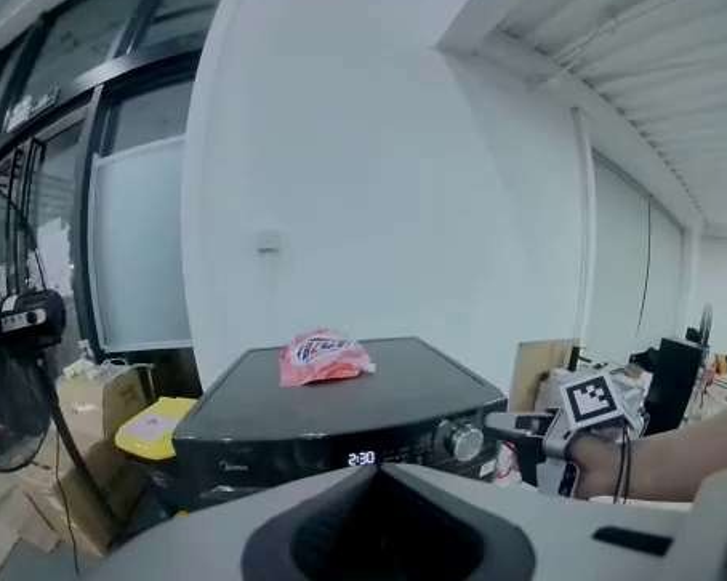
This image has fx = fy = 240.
Could you estimate how far the dial at (x=463, y=442) is from the camera? Answer: Estimated at 32.7 centimeters.
What depth would a depth sensor at the camera report for the point at (x=570, y=464)? Answer: Maybe 17.2 centimeters.
distance from camera to the point at (x=415, y=256)? Answer: Roughly 110.2 centimeters from the viewpoint.
Of the point at (x=361, y=164) and the point at (x=386, y=376), which one is farther from the camera? Answer: the point at (x=361, y=164)
